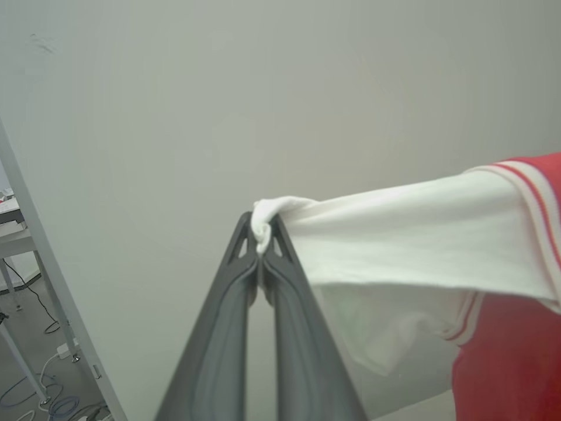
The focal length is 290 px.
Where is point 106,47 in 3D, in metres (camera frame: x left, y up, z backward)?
(0.219, 0.207, -0.328)

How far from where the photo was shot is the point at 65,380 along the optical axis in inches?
44.88

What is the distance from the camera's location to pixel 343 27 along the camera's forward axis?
391 mm

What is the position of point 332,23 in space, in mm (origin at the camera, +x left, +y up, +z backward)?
(-72, 257, -386)

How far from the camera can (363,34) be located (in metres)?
0.40

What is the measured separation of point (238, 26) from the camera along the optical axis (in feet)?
1.18

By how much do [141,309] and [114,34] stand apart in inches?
15.85

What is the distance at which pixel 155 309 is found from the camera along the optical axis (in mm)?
454

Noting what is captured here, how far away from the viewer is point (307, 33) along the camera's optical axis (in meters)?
0.38

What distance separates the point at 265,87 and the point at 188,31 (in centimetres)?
12.2

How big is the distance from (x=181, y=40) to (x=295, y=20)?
0.15 m

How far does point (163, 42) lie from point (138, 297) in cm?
37.8

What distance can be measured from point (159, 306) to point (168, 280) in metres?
0.05

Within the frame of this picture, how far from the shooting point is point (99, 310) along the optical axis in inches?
16.91

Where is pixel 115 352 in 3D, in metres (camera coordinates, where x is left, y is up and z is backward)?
(0.278, -0.242, -0.457)

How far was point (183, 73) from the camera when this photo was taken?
1.172ft

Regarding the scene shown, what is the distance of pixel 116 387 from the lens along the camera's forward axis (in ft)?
1.56
